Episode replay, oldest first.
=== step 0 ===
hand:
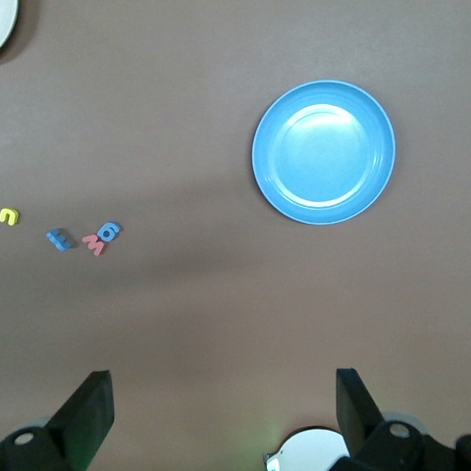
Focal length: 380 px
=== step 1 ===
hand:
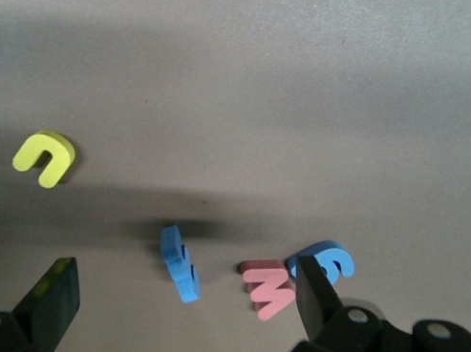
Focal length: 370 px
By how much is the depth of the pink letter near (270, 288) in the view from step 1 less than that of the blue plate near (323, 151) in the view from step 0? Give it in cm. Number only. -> 33.9
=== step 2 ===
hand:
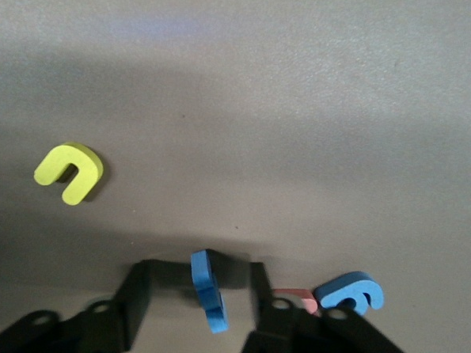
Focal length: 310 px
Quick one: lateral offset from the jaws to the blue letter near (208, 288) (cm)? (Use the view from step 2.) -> 0.6 right
